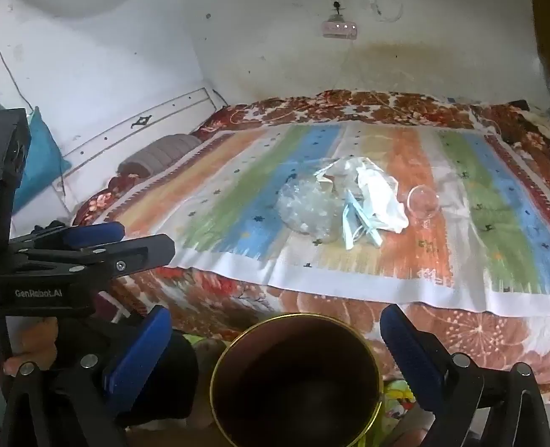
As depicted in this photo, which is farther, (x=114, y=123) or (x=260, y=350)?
(x=114, y=123)

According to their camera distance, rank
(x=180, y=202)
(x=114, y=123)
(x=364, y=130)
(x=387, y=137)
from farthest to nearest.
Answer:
(x=114, y=123) > (x=364, y=130) > (x=387, y=137) > (x=180, y=202)

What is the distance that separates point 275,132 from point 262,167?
38.2cm

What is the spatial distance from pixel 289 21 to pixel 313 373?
5.200 ft

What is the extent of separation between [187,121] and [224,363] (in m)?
1.448

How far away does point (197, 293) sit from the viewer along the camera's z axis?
1.650 ft

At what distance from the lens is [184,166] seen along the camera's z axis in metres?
0.970

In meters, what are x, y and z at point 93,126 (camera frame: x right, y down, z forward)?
(-0.878, -0.483, 0.967)

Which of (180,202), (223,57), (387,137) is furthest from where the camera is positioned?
(223,57)

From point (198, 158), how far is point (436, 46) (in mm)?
1280

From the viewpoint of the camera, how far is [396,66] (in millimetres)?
1045

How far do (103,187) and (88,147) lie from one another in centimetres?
21.3

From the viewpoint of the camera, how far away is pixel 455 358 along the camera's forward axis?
0.212ft

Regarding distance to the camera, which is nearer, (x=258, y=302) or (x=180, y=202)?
(x=258, y=302)

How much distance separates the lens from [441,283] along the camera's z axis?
31.5 cm

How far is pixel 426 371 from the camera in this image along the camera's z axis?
68mm

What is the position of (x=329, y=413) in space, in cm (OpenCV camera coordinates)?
(11.2, 38.9, 41.9)

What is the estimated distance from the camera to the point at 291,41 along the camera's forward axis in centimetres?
119.9

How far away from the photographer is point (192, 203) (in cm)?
66.9

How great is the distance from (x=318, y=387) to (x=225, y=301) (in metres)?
0.288

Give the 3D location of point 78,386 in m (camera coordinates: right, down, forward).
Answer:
(-0.064, 0.051, 0.052)

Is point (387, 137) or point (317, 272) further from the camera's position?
point (387, 137)

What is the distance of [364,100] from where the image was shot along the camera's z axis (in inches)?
46.00
